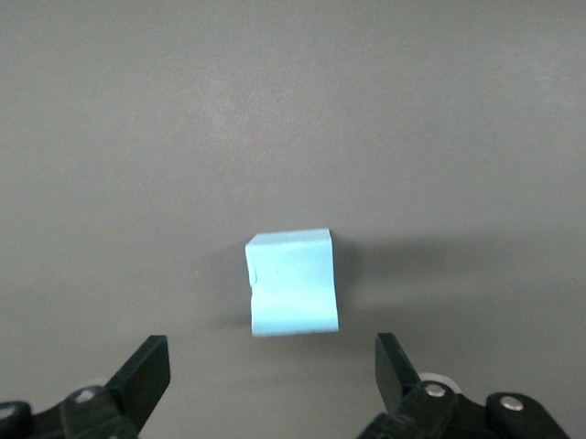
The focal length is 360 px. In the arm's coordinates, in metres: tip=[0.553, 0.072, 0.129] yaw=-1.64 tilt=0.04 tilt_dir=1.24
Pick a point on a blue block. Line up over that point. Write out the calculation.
Blue block: at (291, 294)
Going straight down, the gripper lands at: (283, 314)
Error right in the image: about 0.005 m
Error up in the image: about 0.012 m
Image right, in the arm's axes = (cos(yaw), sin(yaw)) = (cos(-1.64), sin(-1.64)) = (-0.069, -0.998)
Image up, in the arm's axes = (-sin(yaw), cos(yaw)) = (0.998, -0.069)
Move = error right * image right + error up * image up = 0.005 * (-0.069, -0.998) + 0.012 * (0.998, -0.069) = (0.012, -0.006) m
New position = tip + move = (0.553, 0.072) + (0.012, -0.006) = (0.565, 0.066) m
Distance to move = sqrt(0.012^2 + (-0.006)^2) = 0.013 m
Already lined up (within 0.02 m)? 0.013 < 0.02, so yes
